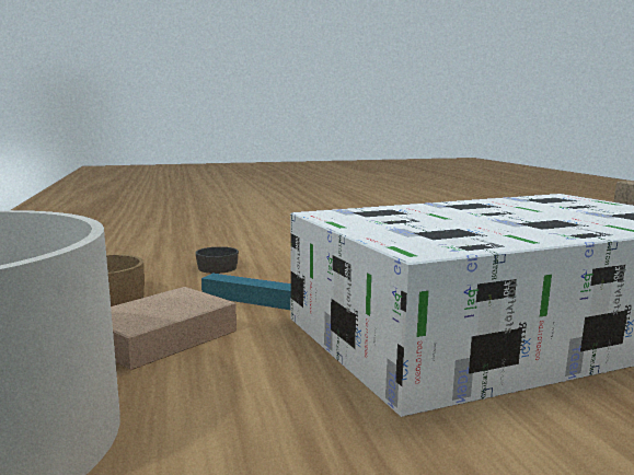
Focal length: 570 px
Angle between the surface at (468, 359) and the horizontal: 90 deg
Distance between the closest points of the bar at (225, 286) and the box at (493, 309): 14 millimeters
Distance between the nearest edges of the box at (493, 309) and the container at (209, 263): 128 millimeters
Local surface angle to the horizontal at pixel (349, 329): 90 deg
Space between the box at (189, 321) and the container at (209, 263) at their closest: 99 millimeters
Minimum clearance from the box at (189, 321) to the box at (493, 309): 40 millimeters
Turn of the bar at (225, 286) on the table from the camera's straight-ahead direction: 67 deg
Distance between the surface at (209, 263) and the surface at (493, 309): 279 millimeters
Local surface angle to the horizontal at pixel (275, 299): 90 deg
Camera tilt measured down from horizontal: 12 deg
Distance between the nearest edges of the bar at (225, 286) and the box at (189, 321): 36 millimeters
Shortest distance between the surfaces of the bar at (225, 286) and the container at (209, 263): 47 millimeters
